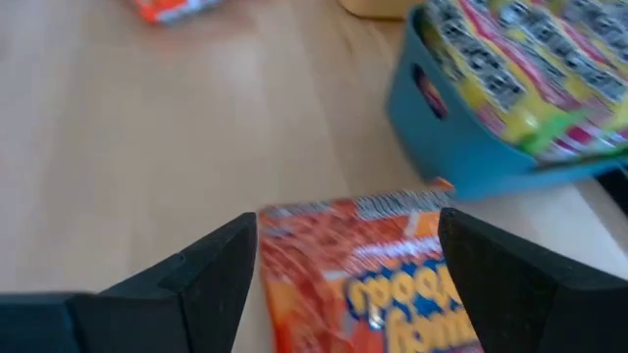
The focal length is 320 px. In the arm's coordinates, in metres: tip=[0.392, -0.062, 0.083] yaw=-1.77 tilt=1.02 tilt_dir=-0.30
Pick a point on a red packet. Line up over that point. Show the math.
Red packet: pixel (368, 265)
Where the gripper would land: (314, 283)
Gap right in the picture ~ 0.027 m
Gap up in the picture ~ 0.011 m
Picture right, in the arm's axes = (cos(yaw), sin(yaw)) = (cos(-1.77), sin(-1.77)) = (-0.198, -0.980)
Picture up, in the arm's axes = (-sin(yaw), cos(yaw)) = (0.980, -0.198)
Move = gap right * picture right + gap up * picture up = 0.027 * (-0.198, -0.980) + 0.011 * (0.980, -0.198) = (0.005, -0.029) m
Target = tip + move = (0.392, -0.062) + (0.005, -0.029) = (0.397, -0.091) m
Length of the move = sqrt(0.005**2 + (-0.029)**2) = 0.029 m
Lined up already (within 0.02 m)? 0.029 >= 0.02, so no
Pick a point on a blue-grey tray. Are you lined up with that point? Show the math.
Blue-grey tray: pixel (442, 127)
Where the gripper would land: (314, 283)
Gap right in the picture ~ 0.078 m
Gap up in the picture ~ 0.098 m
Picture right, in the arm's axes = (cos(yaw), sin(yaw)) = (cos(-1.77), sin(-1.77)) = (-0.198, -0.980)
Picture up, in the arm's axes = (-sin(yaw), cos(yaw)) = (0.980, -0.198)
Move = gap right * picture right + gap up * picture up = 0.078 * (-0.198, -0.980) + 0.098 * (0.980, -0.198) = (0.081, -0.096) m
Target = tip + move = (0.392, -0.062) + (0.081, -0.096) = (0.473, -0.158) m
Length of the move = sqrt(0.081**2 + (-0.096)**2) = 0.126 m
Lined up (within 0.02 m)? 0.126 >= 0.02, so no
